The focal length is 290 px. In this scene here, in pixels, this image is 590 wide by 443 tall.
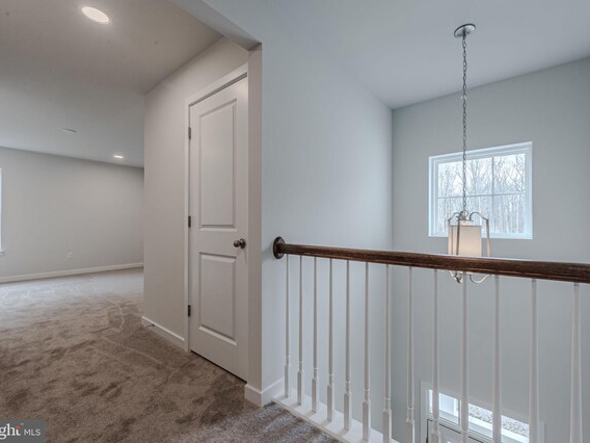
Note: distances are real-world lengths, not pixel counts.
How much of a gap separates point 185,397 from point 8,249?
18.6ft

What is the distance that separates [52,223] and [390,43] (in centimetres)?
663

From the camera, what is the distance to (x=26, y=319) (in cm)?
326

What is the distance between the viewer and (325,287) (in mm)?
2293

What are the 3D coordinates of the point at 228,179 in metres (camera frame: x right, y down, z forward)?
(-0.48, -0.31, 2.12)

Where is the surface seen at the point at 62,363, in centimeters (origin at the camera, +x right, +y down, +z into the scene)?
(-174, 106, 224)

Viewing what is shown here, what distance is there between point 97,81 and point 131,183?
4.45 meters

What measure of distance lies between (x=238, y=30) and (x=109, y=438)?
2.21 metres

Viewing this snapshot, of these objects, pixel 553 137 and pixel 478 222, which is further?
pixel 478 222

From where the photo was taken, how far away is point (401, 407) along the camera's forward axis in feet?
11.4

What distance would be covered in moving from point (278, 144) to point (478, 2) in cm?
156

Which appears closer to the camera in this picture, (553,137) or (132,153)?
(553,137)

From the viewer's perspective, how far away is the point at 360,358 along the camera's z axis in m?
2.79

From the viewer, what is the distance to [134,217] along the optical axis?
6.94 meters

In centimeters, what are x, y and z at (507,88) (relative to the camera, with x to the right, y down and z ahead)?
(209, -130, 277)

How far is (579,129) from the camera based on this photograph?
245 cm

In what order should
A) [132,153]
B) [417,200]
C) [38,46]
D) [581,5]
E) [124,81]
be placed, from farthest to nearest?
[132,153] > [417,200] > [124,81] > [38,46] > [581,5]

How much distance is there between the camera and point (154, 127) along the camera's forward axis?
9.54 ft

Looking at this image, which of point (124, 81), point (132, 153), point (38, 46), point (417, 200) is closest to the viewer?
point (38, 46)

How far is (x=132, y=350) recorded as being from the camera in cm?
244

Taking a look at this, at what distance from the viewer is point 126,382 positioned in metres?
1.96

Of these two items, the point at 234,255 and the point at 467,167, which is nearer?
the point at 234,255

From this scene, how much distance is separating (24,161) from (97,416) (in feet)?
19.1
